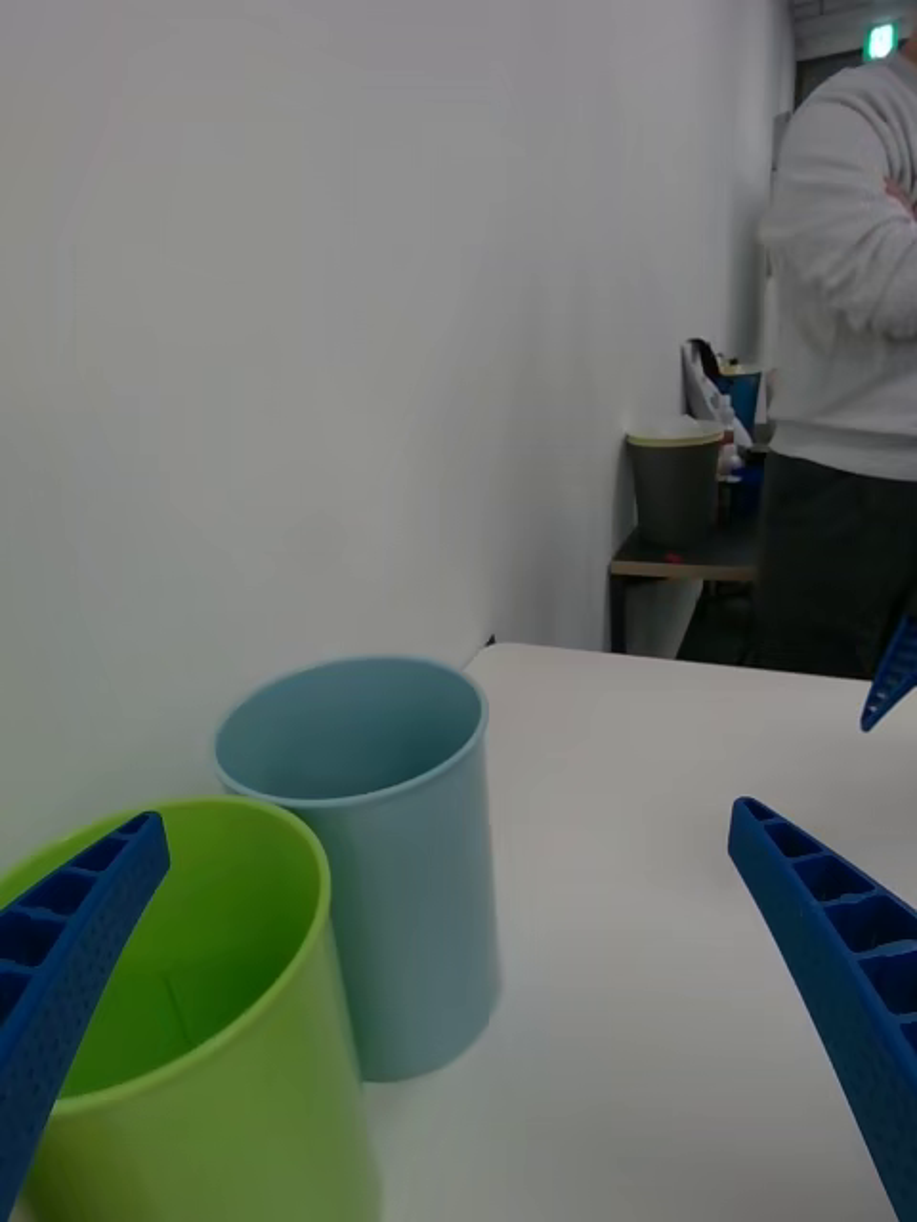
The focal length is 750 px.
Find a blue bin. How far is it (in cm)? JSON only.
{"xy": [415, 867], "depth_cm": 40.6}
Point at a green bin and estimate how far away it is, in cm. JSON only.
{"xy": [224, 1051], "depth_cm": 26.0}
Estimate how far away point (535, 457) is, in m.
1.150
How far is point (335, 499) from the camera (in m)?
0.681
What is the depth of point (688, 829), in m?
0.654
